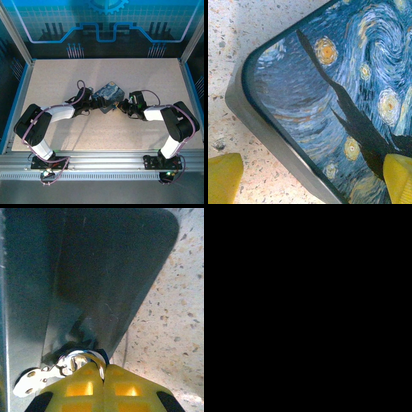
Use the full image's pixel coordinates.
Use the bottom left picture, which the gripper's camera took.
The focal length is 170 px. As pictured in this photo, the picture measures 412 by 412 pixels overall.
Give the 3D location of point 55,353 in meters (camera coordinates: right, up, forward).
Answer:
(-0.024, -0.023, 0.086)

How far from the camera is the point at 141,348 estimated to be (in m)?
0.11

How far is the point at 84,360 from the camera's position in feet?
0.32

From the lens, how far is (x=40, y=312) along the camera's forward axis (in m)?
0.06

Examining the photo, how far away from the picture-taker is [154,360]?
3.88 inches

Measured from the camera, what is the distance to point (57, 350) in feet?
0.28

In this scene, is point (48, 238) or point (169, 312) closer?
point (48, 238)

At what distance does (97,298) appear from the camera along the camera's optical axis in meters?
0.08

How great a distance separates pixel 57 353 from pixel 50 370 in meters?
0.01

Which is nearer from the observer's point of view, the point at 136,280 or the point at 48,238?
the point at 48,238

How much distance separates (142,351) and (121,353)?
0.02 metres

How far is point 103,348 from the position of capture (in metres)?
0.11

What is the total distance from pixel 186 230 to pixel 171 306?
0.119 ft

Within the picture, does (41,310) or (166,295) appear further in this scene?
(166,295)

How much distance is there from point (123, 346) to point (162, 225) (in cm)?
7.9

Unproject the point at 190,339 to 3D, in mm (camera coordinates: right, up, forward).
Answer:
(43, -14, 80)

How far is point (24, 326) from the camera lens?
6.2 cm
